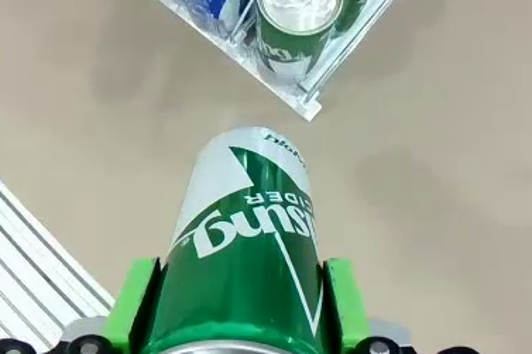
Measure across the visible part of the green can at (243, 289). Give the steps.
True size ≈ 4.0 cm
Opposite edges: (160, 289), (322, 289)
Apparent size = 322 - 160 = 162 px
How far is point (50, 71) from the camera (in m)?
0.443
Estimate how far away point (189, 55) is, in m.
0.437
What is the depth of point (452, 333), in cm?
39.9
